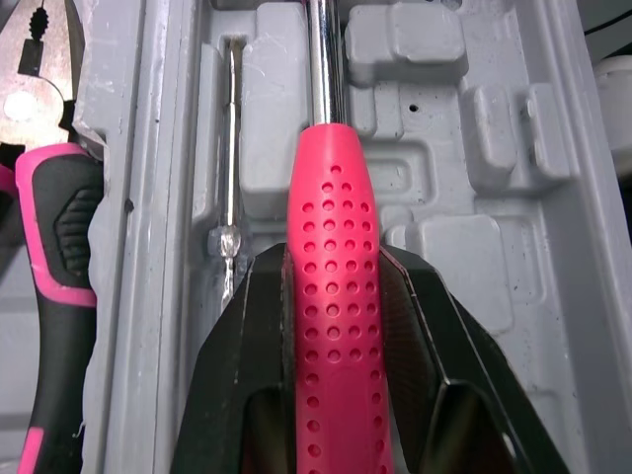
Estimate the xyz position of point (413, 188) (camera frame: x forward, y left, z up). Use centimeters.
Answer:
(11.7, -2.9, 1.5)

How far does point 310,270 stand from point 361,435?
37 millimetres

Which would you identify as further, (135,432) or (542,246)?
(542,246)

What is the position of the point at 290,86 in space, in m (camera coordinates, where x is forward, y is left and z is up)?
(0.108, 0.007, 0.042)

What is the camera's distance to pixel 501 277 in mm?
97

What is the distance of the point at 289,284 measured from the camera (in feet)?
0.252

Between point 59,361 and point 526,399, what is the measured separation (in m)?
0.096

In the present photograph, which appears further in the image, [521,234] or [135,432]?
[521,234]

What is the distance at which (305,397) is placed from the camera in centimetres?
8.3

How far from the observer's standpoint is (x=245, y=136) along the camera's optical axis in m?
0.105

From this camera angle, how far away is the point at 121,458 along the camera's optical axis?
3.16 inches

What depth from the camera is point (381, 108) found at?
0.120 m

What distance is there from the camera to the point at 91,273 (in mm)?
91

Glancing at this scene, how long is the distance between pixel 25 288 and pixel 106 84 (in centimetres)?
5.9

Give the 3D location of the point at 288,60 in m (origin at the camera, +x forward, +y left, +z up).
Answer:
(0.110, 0.008, 0.050)

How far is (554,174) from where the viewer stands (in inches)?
4.32

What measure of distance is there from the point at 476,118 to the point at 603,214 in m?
0.045

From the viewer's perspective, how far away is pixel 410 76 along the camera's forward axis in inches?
4.78

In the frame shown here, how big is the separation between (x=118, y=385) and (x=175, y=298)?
2.2cm

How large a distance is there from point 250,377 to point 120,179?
0.211 ft

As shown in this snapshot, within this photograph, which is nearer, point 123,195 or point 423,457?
point 423,457
